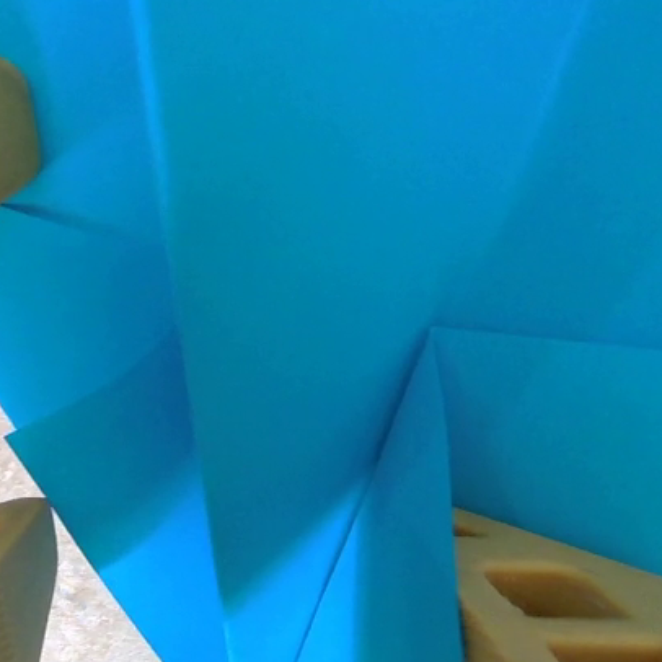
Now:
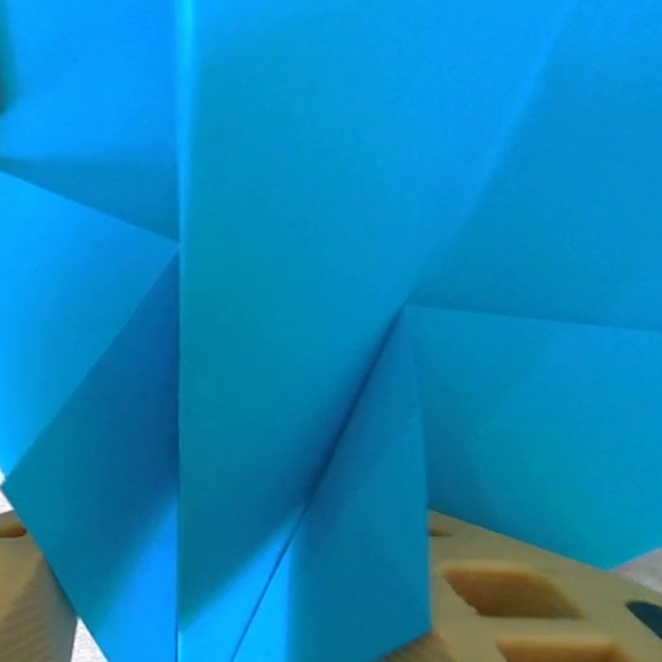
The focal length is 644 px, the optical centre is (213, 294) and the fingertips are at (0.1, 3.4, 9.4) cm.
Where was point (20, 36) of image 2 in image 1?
[60, 103]
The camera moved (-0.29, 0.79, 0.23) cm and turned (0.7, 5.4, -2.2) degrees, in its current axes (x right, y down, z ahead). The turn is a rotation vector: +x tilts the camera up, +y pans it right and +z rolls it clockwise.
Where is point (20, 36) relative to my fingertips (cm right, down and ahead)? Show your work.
Match in image 1: (60, 103)
Lens distortion: small
Corrected for the turn = (60, 103) rotated by (-0.7, -5.4, 2.2) degrees = (2, 99)
Parallax in y = 99 - 36 = 63 px
Pixels from centre = 99 - 294 = -195 px
Depth = (focal length * move down - pixels from centre * move ahead) / parallax = (644 * 0.79 - (-195) * 0.23) / 63 = (508.76 - (-44.85)) / 63 = 553.61 / 63 = 8.8 cm
Right of the camera = (x - centre x) * depth / focal length = (20 - 213) * 8.8 / 644 = -2.6 cm
Down from the camera = (y - centre y) * depth / focal length = (36 - 294) * 8.8 / 644 = -3.5 cm
Offset = (right, down, depth) - fingertips = (-2.6, -3.5, 8.8) - (0.1, 3.4, 9.4) = (-2.7, -6.9, -0.6) cm
If I closed now, would that point be between the fingertips? no
